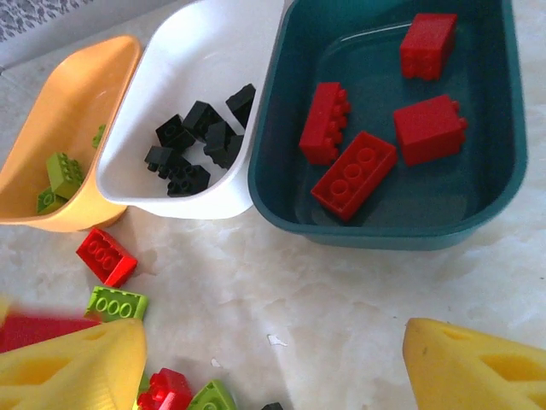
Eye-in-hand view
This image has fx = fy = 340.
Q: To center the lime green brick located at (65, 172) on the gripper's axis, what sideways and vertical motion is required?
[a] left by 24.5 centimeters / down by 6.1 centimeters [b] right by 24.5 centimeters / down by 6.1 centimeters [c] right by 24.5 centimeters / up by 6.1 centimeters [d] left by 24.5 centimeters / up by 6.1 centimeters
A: a
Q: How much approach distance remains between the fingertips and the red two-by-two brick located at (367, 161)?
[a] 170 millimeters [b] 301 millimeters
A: a
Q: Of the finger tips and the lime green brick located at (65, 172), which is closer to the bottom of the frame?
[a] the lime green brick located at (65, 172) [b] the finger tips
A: b
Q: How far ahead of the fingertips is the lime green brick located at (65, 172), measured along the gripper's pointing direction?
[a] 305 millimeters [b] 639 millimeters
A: a
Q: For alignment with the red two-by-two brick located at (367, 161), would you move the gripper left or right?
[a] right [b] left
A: a
